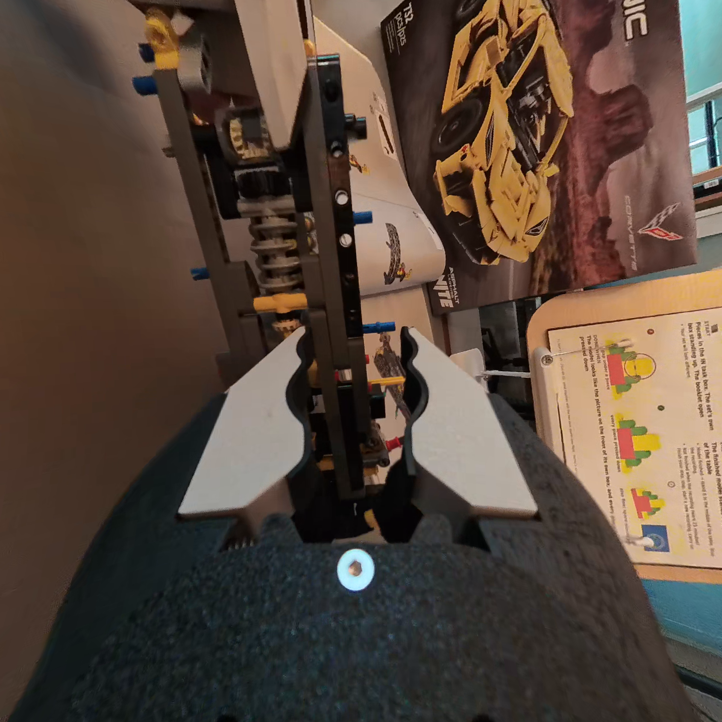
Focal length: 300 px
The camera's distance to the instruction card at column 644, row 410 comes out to 34.6 centimetres.
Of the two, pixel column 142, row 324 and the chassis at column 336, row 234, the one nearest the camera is the chassis at column 336, row 234.
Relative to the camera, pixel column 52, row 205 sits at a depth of 14.3 centimetres.
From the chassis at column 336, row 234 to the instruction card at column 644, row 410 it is 41.7 centimetres.
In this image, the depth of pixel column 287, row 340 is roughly 11.9 centimetres.
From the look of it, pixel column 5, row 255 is 13.0 centimetres from the camera.
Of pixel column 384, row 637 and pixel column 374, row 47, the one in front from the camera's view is pixel column 384, row 637.
